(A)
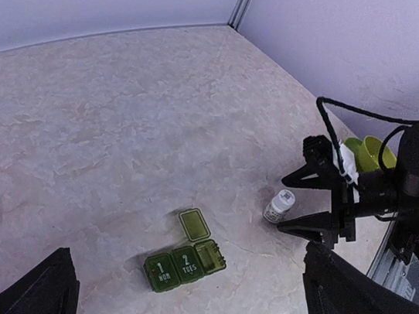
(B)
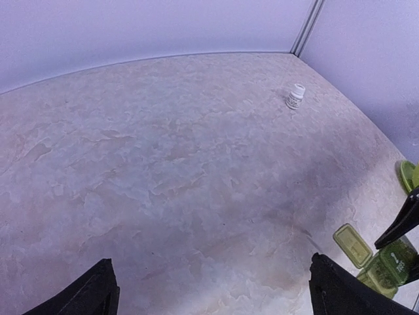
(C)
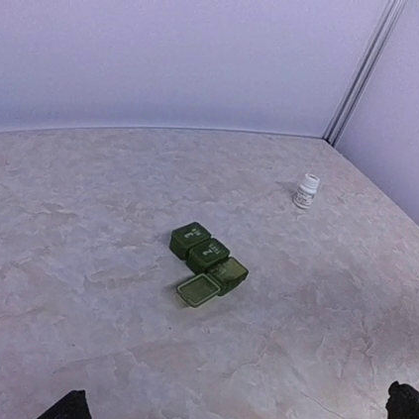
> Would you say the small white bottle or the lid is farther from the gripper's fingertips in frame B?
The small white bottle.
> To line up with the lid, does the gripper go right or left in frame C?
Left.
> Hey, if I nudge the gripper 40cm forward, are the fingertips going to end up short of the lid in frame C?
No.
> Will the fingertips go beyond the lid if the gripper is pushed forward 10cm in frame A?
No.
